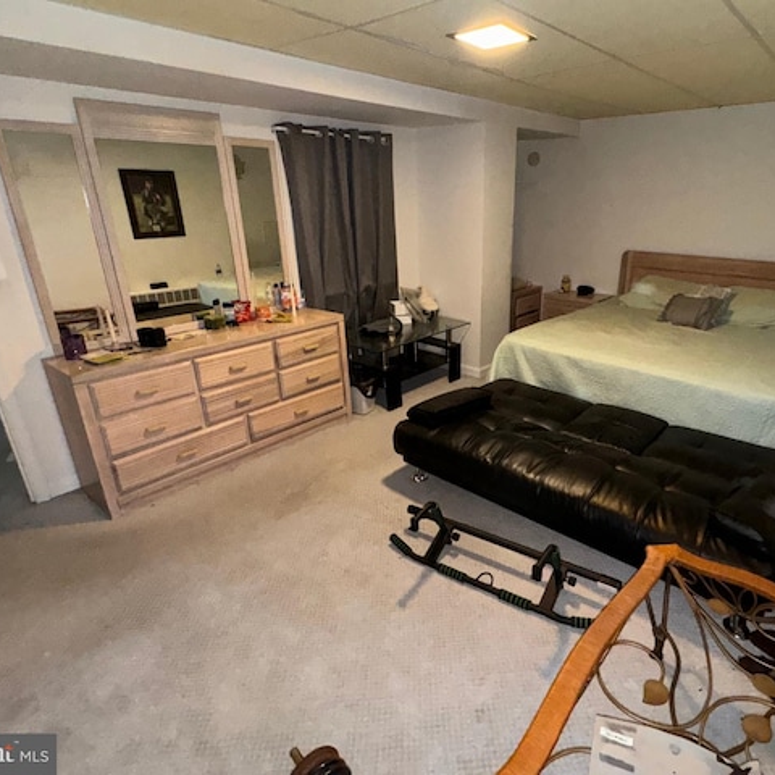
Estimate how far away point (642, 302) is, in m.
3.985
